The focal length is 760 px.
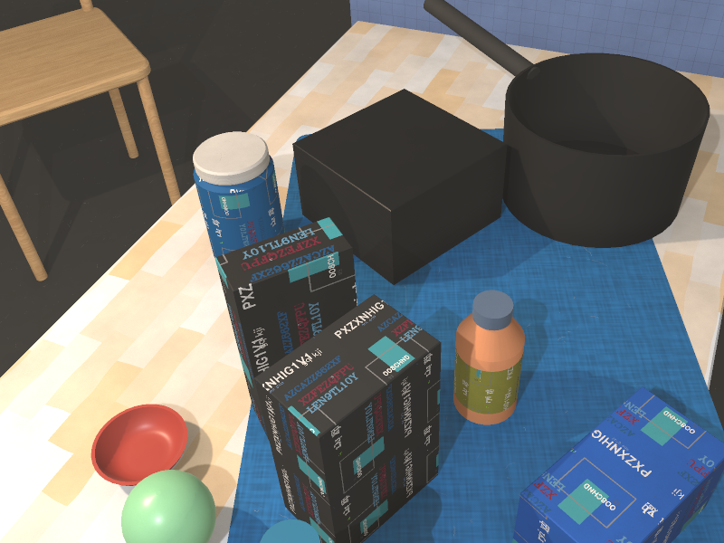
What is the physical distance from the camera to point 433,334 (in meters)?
0.711

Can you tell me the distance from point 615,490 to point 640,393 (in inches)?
3.38

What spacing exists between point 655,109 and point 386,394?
548 mm

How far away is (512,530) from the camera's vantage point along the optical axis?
1.855 feet

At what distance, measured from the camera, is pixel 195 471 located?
61.8cm

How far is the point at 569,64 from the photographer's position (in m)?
0.852

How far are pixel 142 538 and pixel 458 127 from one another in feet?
1.620

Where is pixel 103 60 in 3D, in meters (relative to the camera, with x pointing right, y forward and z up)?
(-0.601, 1.773, 0.491)

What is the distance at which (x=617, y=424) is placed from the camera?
538mm

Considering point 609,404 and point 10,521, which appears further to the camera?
point 609,404

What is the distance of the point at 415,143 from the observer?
77.2 centimetres

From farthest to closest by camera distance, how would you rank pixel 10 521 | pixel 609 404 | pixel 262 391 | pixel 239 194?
pixel 239 194 > pixel 609 404 > pixel 10 521 > pixel 262 391

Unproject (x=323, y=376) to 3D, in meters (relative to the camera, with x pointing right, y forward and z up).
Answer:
(-0.024, 0.478, -0.066)

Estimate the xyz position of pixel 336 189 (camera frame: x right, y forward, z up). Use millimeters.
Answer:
(-26, 758, 81)

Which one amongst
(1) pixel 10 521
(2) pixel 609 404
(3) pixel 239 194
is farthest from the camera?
(3) pixel 239 194

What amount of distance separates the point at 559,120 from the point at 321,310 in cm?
47.3

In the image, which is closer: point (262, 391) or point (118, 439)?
point (262, 391)

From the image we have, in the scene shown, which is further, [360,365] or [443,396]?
[443,396]

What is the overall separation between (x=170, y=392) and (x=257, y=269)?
0.692 feet

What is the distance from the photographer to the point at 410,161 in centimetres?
74.9

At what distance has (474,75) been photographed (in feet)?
3.456

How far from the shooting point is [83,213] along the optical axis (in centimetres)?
210.8

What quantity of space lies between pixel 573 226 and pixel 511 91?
161mm
